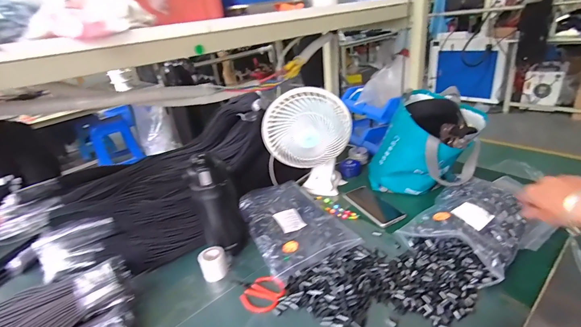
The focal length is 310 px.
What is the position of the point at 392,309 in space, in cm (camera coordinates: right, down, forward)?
(17.3, 24.9, 52.5)

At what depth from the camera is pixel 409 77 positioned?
35.60 inches

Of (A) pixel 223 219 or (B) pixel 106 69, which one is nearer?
(B) pixel 106 69

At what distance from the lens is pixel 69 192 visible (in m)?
0.702

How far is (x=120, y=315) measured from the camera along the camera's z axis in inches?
21.22

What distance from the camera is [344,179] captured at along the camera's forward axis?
38.31 inches

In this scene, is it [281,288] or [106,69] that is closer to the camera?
[106,69]

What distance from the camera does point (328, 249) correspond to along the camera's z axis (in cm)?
66.4

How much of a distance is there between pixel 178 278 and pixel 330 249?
32.5 centimetres

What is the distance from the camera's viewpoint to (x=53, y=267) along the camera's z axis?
67.1 centimetres

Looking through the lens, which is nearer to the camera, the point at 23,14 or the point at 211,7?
the point at 23,14

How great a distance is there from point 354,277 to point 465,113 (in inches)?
20.46

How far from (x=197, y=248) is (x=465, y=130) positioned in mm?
664

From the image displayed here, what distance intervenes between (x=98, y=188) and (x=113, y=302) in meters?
0.279

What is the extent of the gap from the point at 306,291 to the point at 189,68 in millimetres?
2057

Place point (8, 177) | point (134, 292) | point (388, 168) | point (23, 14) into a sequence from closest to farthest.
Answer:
point (23, 14) → point (134, 292) → point (388, 168) → point (8, 177)

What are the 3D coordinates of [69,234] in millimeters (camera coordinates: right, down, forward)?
(-468, 151, 654)

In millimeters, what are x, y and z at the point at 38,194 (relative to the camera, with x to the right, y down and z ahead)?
(-557, 69, 683)

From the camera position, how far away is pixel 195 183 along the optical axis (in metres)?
0.633

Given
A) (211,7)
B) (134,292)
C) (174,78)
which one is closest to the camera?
(211,7)

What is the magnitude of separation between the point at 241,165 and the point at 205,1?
42.8 cm

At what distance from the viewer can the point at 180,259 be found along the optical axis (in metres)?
0.708

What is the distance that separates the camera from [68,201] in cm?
68.4
